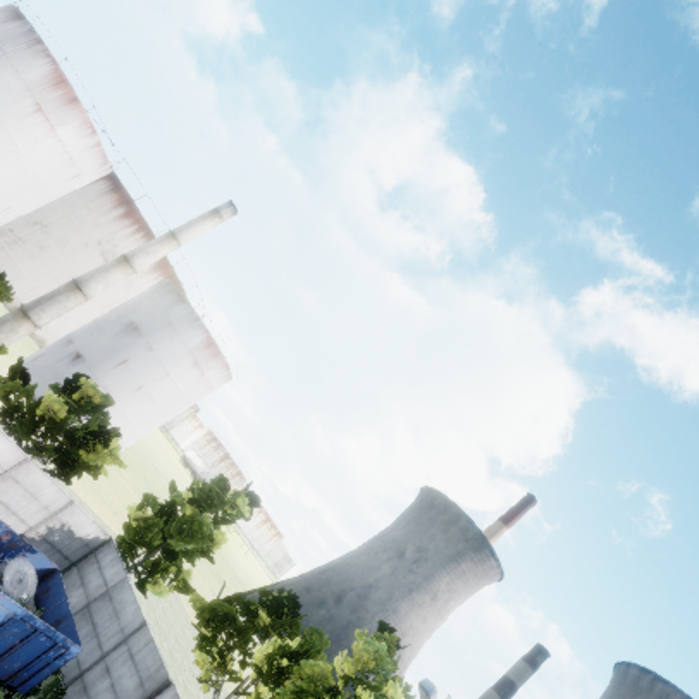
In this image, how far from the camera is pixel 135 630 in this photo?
20.7 m

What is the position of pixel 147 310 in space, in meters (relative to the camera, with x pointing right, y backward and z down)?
(-20.61, -57.14, -3.56)

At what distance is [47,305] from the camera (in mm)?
48473

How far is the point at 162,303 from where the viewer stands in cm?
5756

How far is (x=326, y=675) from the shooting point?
1845 centimetres

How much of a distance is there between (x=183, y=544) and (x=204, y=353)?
109ft

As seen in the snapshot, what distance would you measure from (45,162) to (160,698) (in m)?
41.3

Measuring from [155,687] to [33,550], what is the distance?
6.84 meters

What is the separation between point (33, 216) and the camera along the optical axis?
80.5 m

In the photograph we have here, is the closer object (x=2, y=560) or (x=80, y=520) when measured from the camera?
(x=2, y=560)

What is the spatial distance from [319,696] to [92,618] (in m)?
10.0

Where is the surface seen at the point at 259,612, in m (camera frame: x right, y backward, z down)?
(-4.10, -23.76, 11.89)

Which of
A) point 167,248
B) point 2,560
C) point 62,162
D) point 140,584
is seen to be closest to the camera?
point 2,560

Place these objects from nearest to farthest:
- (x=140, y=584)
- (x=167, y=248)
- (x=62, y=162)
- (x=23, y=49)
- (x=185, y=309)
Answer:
(x=140, y=584) → (x=23, y=49) → (x=62, y=162) → (x=167, y=248) → (x=185, y=309)

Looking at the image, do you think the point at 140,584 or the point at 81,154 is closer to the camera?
the point at 140,584

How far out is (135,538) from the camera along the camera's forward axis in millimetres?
26696

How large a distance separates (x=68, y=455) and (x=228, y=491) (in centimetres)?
775

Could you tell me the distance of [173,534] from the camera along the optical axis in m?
26.1

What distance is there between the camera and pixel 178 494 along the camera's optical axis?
28.5 metres

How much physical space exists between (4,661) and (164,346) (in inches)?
1638

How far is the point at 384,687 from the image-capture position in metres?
19.0

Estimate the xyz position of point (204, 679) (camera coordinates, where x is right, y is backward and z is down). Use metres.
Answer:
(-6.40, -22.87, 14.50)

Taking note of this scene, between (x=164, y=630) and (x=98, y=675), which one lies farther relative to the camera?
(x=164, y=630)
